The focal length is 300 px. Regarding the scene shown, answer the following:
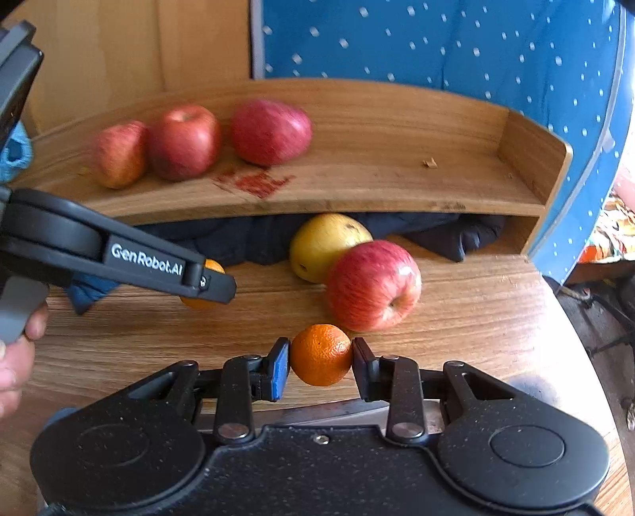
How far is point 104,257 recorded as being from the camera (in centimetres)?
7.2

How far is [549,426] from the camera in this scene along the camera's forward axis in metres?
0.05

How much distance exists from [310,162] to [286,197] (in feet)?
0.19

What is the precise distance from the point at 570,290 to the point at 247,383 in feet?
5.71

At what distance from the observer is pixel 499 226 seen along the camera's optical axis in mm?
271

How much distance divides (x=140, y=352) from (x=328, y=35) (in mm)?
315

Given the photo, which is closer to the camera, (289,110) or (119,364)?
(119,364)

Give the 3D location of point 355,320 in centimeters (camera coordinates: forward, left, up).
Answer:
(18.4, -2.2, -2.9)

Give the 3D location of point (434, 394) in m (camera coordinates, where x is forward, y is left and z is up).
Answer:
(0.089, -0.038, -0.040)

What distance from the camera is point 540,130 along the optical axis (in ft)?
0.71

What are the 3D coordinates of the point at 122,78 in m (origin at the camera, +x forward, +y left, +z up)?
(0.209, 0.211, 0.208)

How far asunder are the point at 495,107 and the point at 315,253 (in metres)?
0.27

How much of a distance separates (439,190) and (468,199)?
1.05 inches

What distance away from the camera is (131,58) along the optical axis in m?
0.20

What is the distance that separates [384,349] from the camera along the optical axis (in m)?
0.20

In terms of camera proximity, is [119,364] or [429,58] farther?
[429,58]

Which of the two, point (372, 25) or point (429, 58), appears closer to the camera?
point (372, 25)

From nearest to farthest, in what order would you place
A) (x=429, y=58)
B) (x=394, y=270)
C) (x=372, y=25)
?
(x=394, y=270) → (x=372, y=25) → (x=429, y=58)

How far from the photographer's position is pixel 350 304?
0.18m

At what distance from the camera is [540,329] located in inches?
8.40

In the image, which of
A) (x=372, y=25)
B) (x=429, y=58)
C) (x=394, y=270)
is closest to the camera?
(x=394, y=270)

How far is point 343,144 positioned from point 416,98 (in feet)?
0.30

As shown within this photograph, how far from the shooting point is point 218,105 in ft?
0.78
